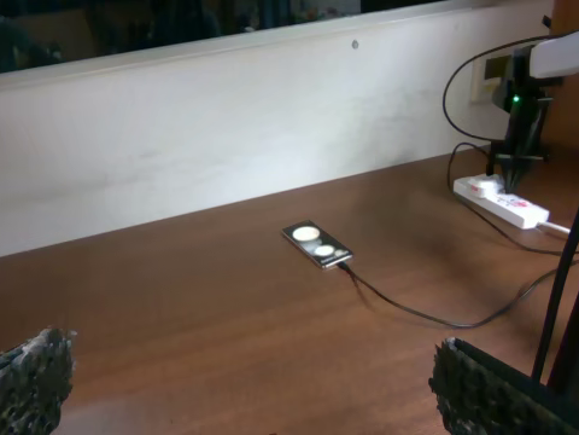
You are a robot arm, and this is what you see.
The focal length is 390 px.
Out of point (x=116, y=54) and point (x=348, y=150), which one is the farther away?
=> Comparing how far point (x=116, y=54) and point (x=348, y=150) are from the camera, the farther is point (x=348, y=150).
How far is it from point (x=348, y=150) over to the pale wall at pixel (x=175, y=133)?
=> distance from point (x=348, y=150) to the pale wall at pixel (x=175, y=133) is roughly 447 mm
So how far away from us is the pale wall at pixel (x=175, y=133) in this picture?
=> Measured from the camera, the pale wall at pixel (x=175, y=133) is 883 mm away.
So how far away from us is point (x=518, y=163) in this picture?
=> The distance from the camera to point (x=518, y=163) is 792 mm.
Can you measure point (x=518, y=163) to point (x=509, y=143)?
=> Point (x=509, y=143) lies at a distance from point (x=518, y=163) of about 44 mm.
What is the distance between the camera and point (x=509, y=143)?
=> The picture puts point (x=509, y=143) at a depth of 785 mm.
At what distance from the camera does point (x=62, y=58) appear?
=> In this image, the depth of point (x=62, y=58) is roughly 761 mm.
